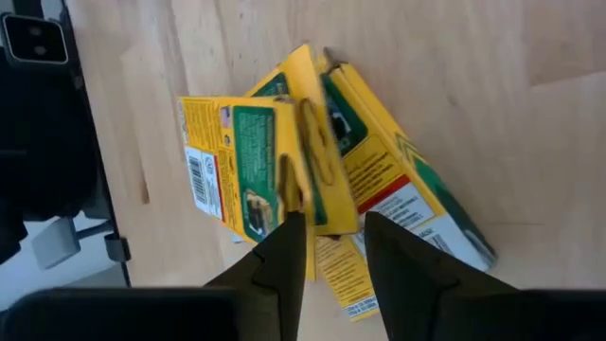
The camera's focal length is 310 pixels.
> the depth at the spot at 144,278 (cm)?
31.3
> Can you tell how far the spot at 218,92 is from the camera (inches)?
7.6
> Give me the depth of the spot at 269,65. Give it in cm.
16.3
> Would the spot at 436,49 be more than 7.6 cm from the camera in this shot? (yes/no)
Yes.
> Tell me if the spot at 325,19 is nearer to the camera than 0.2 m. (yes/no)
Yes.
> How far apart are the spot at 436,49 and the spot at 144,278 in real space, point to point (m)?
0.332
